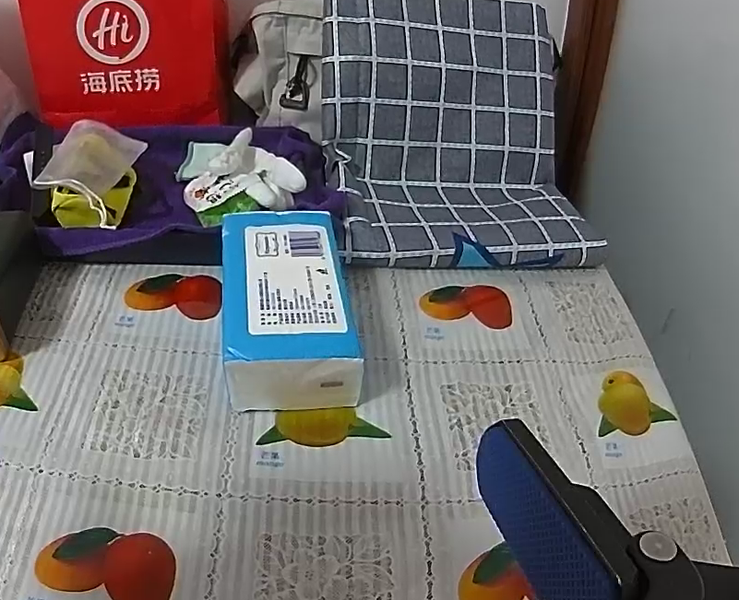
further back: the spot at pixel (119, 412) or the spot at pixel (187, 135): The spot at pixel (187, 135)
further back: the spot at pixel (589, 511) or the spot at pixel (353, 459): The spot at pixel (353, 459)
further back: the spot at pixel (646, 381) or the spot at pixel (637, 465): The spot at pixel (646, 381)
